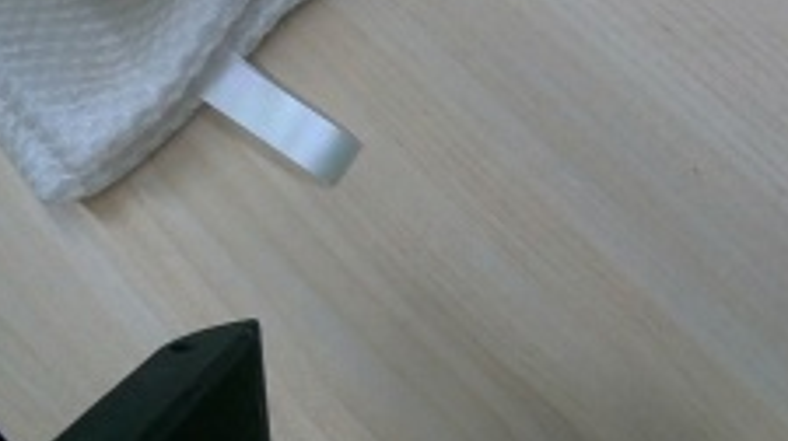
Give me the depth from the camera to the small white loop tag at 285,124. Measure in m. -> 0.151 m
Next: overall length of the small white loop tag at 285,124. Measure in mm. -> 33 mm
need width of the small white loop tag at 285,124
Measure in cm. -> 1.1 cm
